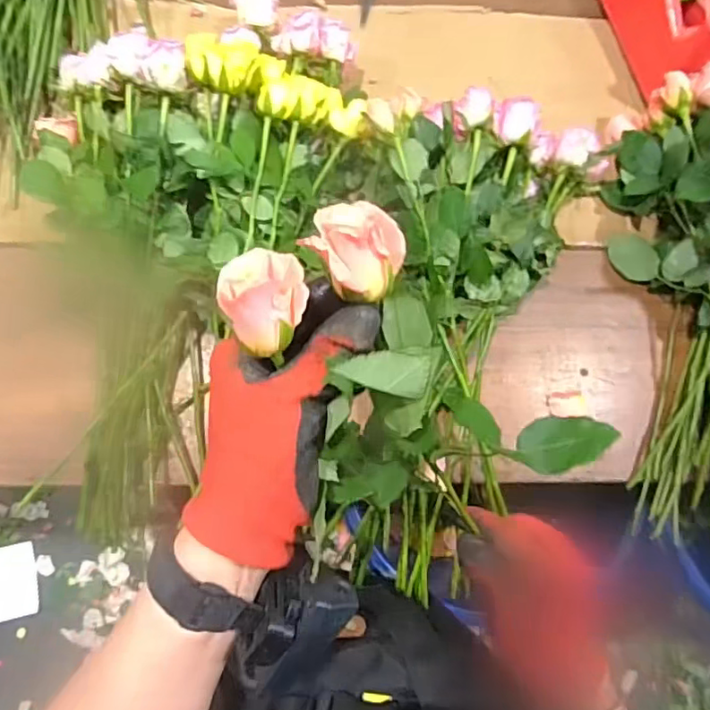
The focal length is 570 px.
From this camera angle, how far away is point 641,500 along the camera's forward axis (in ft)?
2.163

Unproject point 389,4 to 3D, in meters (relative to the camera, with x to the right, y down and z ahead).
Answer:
(0.043, -0.448, 0.760)

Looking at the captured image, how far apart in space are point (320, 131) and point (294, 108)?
0.152 feet

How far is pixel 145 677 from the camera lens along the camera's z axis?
0.908ft

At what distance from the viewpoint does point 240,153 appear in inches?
23.02

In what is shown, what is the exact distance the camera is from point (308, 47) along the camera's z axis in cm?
66.2

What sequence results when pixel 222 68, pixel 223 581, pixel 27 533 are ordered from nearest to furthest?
pixel 223 581 → pixel 222 68 → pixel 27 533

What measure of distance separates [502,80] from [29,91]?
22.62 inches

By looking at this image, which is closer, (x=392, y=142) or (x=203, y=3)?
(x=392, y=142)

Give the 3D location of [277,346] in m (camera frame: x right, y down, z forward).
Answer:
(-0.035, -0.003, 0.255)

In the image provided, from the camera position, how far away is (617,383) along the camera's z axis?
0.685 m

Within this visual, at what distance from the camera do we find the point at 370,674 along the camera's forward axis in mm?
366

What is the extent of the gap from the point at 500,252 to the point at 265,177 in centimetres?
26.3

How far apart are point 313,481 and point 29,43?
2.192 feet

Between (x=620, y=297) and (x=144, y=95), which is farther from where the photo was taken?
(x=620, y=297)

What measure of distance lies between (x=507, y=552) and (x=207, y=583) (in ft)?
0.751

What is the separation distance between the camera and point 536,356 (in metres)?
0.685

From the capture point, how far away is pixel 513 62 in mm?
764

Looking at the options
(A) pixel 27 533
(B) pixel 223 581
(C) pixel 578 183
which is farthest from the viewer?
(A) pixel 27 533

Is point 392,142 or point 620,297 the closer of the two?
point 392,142

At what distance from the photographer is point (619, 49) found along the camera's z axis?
0.770 m

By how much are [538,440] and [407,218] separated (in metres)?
0.323

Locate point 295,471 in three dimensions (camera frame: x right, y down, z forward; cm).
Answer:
(-2.9, 5.6, 26.7)
